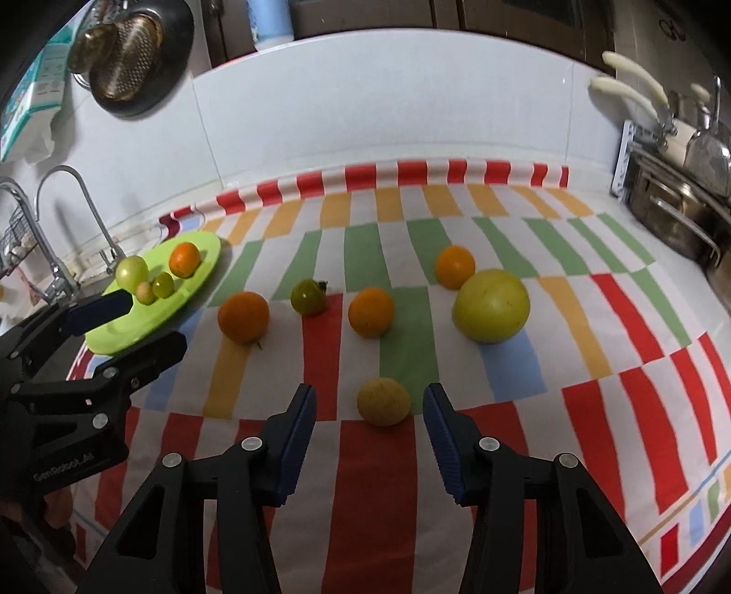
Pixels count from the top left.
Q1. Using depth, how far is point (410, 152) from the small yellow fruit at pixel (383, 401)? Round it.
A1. About 0.36 m.

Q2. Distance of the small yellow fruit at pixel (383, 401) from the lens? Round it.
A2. About 0.14 m.

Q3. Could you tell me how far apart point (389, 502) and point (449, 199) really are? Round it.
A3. About 0.35 m.

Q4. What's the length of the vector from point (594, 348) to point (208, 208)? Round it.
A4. About 0.53 m.

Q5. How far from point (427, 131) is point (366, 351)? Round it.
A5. About 0.34 m.

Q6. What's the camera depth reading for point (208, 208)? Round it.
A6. About 0.39 m.

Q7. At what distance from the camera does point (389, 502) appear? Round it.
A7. About 0.12 m.

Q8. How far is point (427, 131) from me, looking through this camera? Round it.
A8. About 0.34 m.

